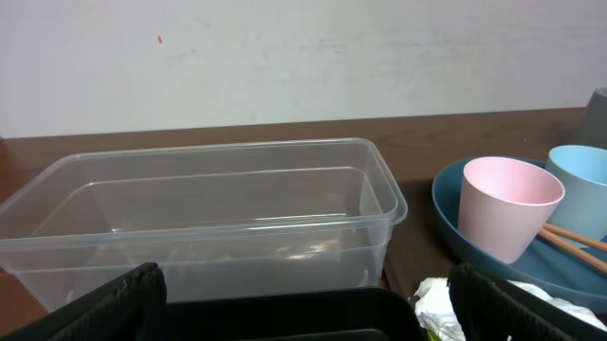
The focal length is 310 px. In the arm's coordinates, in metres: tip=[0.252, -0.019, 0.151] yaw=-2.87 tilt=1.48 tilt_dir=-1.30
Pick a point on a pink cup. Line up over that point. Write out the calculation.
Pink cup: at (513, 193)
Spot straight below the gripper: below the picture
Error right in the picture ≈ 0.198 m
Error up in the picture ≈ 0.175 m
Picture right, in the arm's axes = (cos(yaw), sin(yaw)) = (cos(-2.87), sin(-2.87)) = (-0.963, -0.268)
Picture up, in the arm's axes = (-sin(yaw), cos(yaw)) = (0.268, -0.963)
Move = error right · picture right + error up · picture up = 0.198 · (-0.963, -0.268) + 0.175 · (0.268, -0.963) = (-0.144, -0.222) m
Target = tip + move = (0.252, -0.019) + (-0.144, -0.222) = (0.108, -0.241) m
Distance to move = √((-0.144)² + (-0.222)²) = 0.265 m
Lined up to begin with (within 0.02 m)? 0.265 ≥ 0.02, so no
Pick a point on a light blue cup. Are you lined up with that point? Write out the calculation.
Light blue cup: at (576, 164)
Spot straight below the gripper: below the picture
Error right in the picture ≈ 0.273 m
Error up in the picture ≈ 0.204 m
Picture right, in the arm's axes = (cos(yaw), sin(yaw)) = (cos(-2.87), sin(-2.87)) = (-0.963, -0.268)
Picture up, in the arm's axes = (-sin(yaw), cos(yaw)) = (0.268, -0.963)
Move = error right · picture right + error up · picture up = 0.273 · (-0.963, -0.268) + 0.204 · (0.268, -0.963) = (-0.208, -0.270) m
Target = tip + move = (0.252, -0.019) + (-0.208, -0.270) = (0.044, -0.289) m
Distance to move = √((-0.208)² + (-0.270)²) = 0.341 m
Lined up (within 0.02 m)? 0.341 ≥ 0.02, so no
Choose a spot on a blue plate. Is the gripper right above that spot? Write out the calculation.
Blue plate: at (544, 268)
Spot straight below the gripper: below the picture
Error right in the picture ≈ 0.224 m
Error up in the picture ≈ 0.135 m
Picture right, in the arm's axes = (cos(yaw), sin(yaw)) = (cos(-2.87), sin(-2.87)) = (-0.963, -0.268)
Picture up, in the arm's axes = (-sin(yaw), cos(yaw)) = (0.268, -0.963)
Move = error right · picture right + error up · picture up = 0.224 · (-0.963, -0.268) + 0.135 · (0.268, -0.963) = (-0.180, -0.190) m
Target = tip + move = (0.252, -0.019) + (-0.180, -0.190) = (0.072, -0.209) m
Distance to move = √((-0.180)² + (-0.190)²) = 0.262 m
Lined up (within 0.02 m)? 0.262 ≥ 0.02, so no
